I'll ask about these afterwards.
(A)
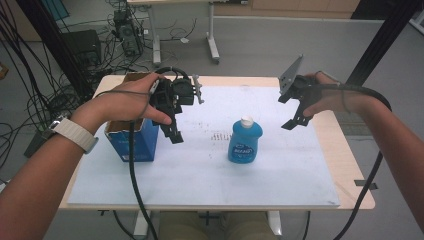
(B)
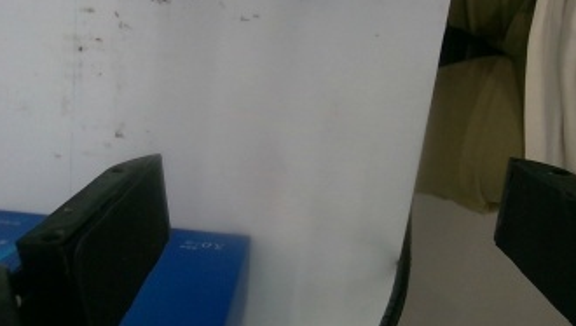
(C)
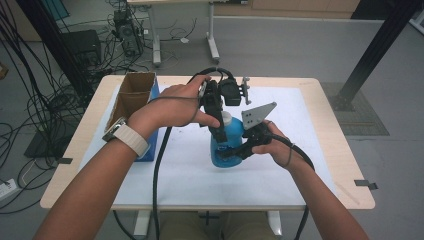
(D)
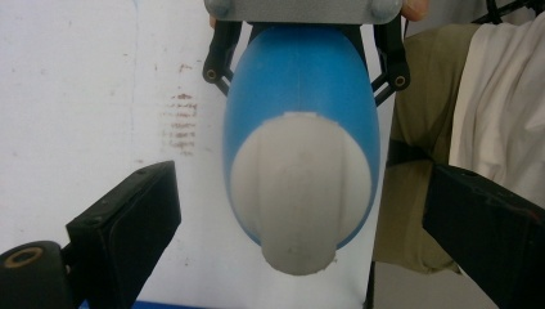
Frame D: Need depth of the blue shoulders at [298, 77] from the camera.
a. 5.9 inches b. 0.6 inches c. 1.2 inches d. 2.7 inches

d. 2.7 inches

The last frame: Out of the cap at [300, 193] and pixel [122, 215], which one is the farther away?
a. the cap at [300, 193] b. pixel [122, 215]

b. pixel [122, 215]

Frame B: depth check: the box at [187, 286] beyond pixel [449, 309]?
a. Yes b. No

b. No

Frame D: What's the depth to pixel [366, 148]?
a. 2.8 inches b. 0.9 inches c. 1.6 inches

a. 2.8 inches

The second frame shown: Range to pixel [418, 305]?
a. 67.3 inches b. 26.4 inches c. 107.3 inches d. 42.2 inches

d. 42.2 inches

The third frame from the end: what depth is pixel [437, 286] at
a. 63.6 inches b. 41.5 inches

b. 41.5 inches

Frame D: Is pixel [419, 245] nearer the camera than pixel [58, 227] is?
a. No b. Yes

a. No

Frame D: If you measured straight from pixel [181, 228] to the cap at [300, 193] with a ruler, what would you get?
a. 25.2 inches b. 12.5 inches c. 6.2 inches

b. 12.5 inches

